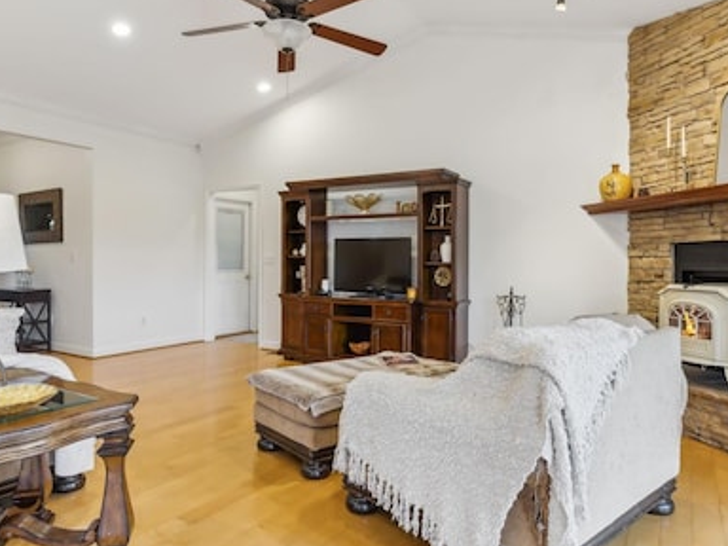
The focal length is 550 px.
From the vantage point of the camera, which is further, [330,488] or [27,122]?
[27,122]

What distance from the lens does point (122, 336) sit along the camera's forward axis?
637 centimetres

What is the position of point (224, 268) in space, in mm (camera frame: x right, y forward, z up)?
(-1949, 7674, 71)

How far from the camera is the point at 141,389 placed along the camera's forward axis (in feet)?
15.3

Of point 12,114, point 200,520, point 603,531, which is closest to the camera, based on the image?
point 603,531

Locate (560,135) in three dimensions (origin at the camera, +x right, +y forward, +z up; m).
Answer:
(1.73, 4.79, 1.21)

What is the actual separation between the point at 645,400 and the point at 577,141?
3163 millimetres

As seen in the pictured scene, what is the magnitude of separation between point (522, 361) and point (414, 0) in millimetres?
4048

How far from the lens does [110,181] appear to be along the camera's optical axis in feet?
20.3

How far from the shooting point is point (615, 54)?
4471mm

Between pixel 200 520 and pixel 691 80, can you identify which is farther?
pixel 691 80

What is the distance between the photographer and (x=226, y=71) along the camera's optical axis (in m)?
5.42

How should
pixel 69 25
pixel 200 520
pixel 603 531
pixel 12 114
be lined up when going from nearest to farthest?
pixel 603 531 → pixel 200 520 → pixel 69 25 → pixel 12 114

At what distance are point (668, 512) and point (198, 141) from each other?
21.2 ft

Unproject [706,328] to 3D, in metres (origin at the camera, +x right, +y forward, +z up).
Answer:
(2.07, 3.28, -0.34)

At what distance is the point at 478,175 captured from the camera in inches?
207

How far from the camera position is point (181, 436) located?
135 inches

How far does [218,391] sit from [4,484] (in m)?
2.20

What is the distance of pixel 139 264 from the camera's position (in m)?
6.54

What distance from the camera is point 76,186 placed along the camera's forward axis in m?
6.21

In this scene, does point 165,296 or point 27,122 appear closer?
point 27,122

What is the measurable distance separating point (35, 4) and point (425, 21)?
3.26 metres

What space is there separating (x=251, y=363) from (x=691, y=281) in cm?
411
